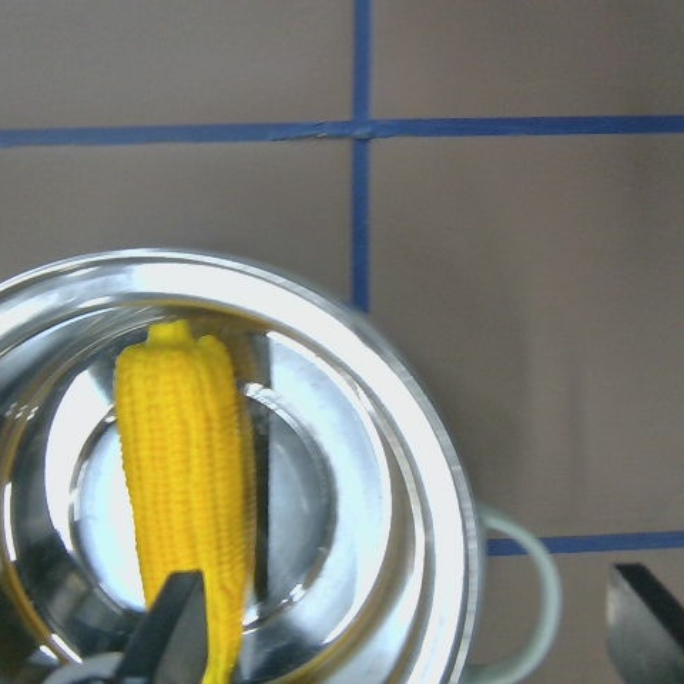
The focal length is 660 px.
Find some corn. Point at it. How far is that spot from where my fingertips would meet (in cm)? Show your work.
Where the fingertips would meet: pixel (402, 582), depth ≈ 16.0 cm
Corn: pixel (187, 486), depth ≈ 29.7 cm
Ahead = object depth - fingertip depth = 29.7 - 16.0 = 13.7 cm
Right of the fingertips ≈ -8.6 cm
Down from the fingertips ≈ 0.6 cm
Total distance = √(ahead² + right² + down²) = √(13.7² + (-8.6)² + 0.6²) = 16.2 cm
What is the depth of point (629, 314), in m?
0.375
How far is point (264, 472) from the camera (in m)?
0.348
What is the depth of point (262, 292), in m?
0.250
